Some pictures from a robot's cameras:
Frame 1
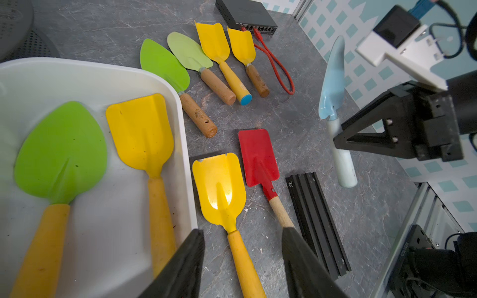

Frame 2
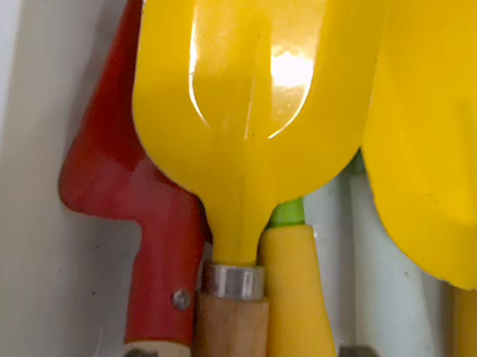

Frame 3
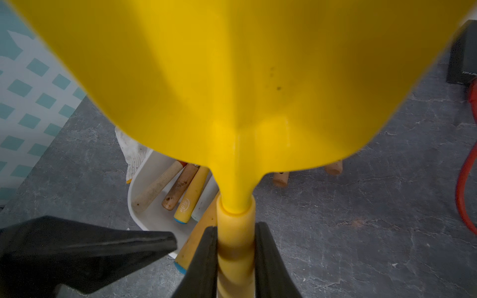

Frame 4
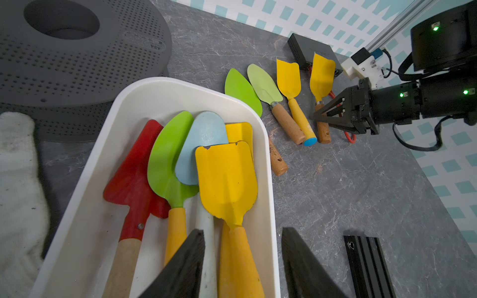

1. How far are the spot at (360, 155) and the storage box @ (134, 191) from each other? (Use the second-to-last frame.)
14.1 inches
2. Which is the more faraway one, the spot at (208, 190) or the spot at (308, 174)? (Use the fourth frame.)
the spot at (308, 174)
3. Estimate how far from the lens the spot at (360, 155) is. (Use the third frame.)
10.4 inches
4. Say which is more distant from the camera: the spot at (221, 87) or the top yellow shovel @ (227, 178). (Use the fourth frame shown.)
the spot at (221, 87)
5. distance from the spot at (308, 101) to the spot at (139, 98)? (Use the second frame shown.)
1.8 inches
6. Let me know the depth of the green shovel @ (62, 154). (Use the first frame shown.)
7.0 inches
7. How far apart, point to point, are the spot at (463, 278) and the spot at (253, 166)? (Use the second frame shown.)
2.5 inches
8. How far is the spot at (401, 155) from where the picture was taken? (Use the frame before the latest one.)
9.9 inches
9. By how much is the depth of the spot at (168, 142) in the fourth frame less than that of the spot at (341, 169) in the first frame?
2.2 inches
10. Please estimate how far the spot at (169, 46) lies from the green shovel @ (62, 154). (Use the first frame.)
9.1 inches
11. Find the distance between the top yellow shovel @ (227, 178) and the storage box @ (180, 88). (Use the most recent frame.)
4.3 inches
